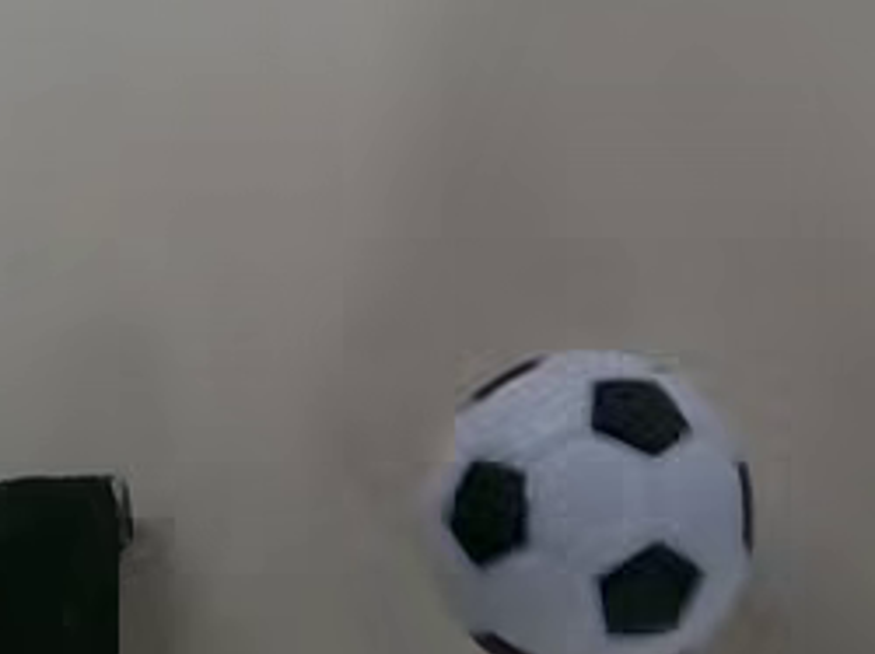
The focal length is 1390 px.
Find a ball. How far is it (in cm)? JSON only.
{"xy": [593, 512], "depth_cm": 9.3}
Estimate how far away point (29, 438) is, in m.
0.105
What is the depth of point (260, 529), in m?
0.102
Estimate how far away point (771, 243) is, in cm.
10.9
